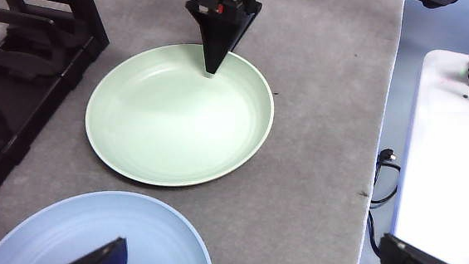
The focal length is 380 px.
(1) What's the depth of the rack in this frame? Tell me briefly.
Solution: 46.0 cm, roughly.
(2) Does the green plate located at column 165, row 123 fit in 13 cm of space side to side? Reply YES or NO.
Solution: NO
(3) Farther one, the blue plate located at column 162, row 259 or the grey table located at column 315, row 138? Tell me briefly.
Solution: The grey table, it's more distant.
